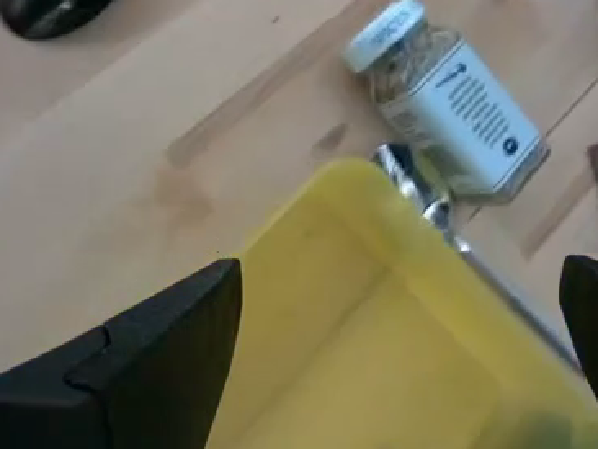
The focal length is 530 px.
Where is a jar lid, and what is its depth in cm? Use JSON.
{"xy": [402, 17], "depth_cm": 24.1}
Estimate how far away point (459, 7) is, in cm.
30.2
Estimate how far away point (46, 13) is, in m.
0.22
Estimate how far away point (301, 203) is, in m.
0.26
